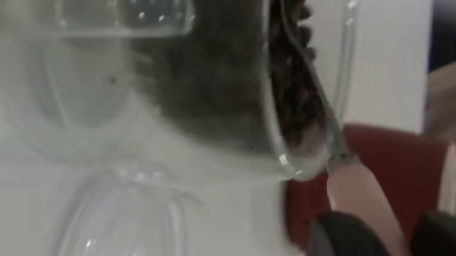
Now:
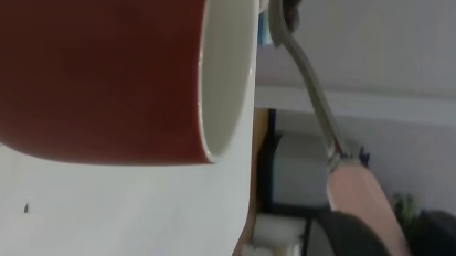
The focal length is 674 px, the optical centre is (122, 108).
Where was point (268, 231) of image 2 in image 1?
out of view
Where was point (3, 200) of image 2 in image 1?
out of view
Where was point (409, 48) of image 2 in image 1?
out of view
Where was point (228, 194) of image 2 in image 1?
out of view
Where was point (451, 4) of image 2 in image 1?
out of view
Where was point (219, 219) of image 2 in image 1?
out of view
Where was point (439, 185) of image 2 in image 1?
out of view
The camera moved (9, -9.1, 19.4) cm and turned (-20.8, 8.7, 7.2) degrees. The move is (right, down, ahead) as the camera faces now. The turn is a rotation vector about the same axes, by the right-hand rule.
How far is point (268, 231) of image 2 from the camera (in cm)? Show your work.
Same point in image 1: out of view, so can't triangulate
Estimated depth: about 359.0 cm
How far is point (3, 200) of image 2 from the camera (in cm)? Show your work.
Same point in image 1: out of view, so can't triangulate
Estimated depth: about 27.0 cm
